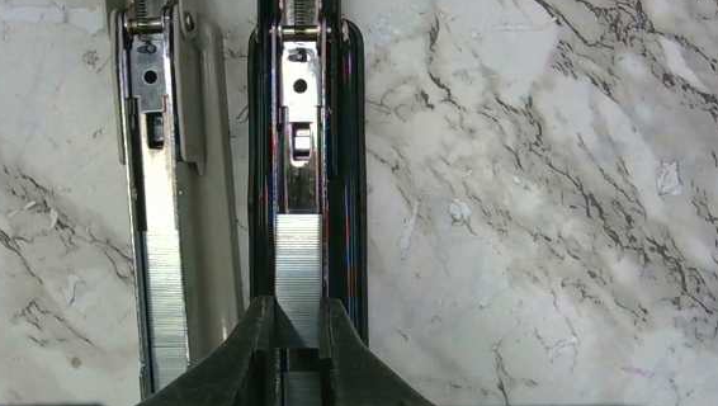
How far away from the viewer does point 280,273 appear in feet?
0.512

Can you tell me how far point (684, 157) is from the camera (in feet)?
0.612

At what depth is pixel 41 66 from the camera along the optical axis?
7.37 inches

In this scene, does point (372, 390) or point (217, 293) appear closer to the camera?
point (372, 390)

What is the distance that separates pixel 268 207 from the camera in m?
0.162

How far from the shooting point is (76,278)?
0.629 ft

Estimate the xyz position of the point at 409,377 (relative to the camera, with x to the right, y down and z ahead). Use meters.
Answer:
(0.017, 0.062, 0.192)

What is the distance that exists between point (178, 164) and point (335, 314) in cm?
7.3

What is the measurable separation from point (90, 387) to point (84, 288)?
3.8 cm

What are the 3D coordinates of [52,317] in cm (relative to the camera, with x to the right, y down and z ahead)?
(-11.3, 4.2, 19.3)

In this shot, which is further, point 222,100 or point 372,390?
point 222,100

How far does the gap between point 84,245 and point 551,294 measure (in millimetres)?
165

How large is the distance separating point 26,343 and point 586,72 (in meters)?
0.219

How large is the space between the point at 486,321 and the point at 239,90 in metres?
0.116

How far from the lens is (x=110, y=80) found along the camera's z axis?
7.27 inches

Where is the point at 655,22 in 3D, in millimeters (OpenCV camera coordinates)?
(94, -57, 184)

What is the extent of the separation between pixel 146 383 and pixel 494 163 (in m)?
0.134

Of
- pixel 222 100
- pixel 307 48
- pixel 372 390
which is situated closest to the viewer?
pixel 372 390

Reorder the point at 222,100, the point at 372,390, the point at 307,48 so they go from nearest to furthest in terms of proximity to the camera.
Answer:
the point at 372,390 < the point at 307,48 < the point at 222,100

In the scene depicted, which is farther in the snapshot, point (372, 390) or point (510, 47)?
point (510, 47)

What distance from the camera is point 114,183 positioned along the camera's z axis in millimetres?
189

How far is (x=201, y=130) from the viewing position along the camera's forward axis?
17.6cm

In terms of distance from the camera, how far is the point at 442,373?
19.2 cm
